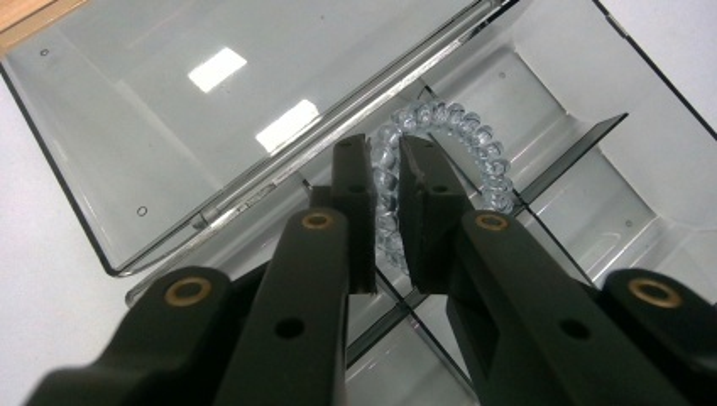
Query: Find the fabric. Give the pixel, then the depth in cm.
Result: This photo doesn't show any fabric.
